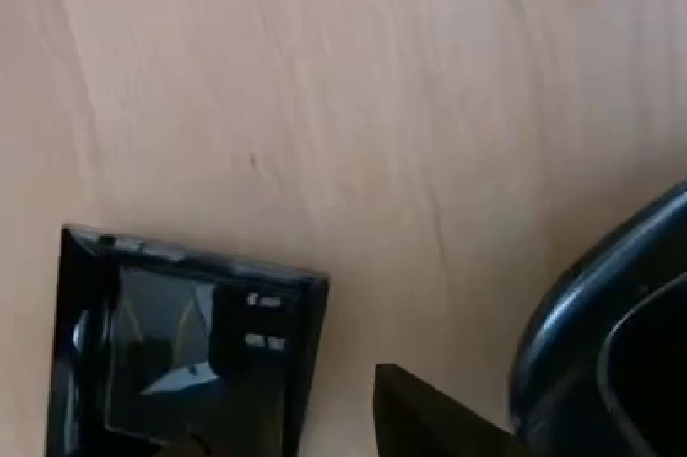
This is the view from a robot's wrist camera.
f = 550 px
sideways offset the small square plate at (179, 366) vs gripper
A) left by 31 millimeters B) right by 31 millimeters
A) left by 31 millimeters
